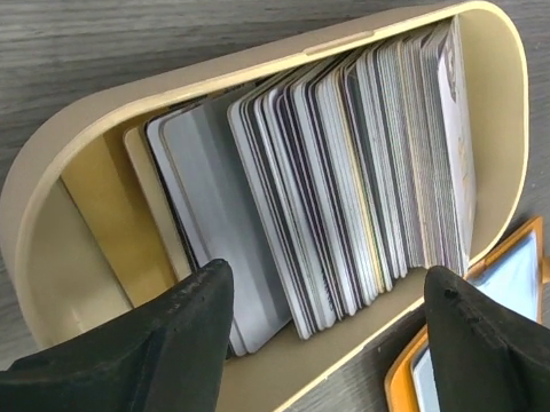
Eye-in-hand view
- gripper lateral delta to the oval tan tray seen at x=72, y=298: left 7.0 cm
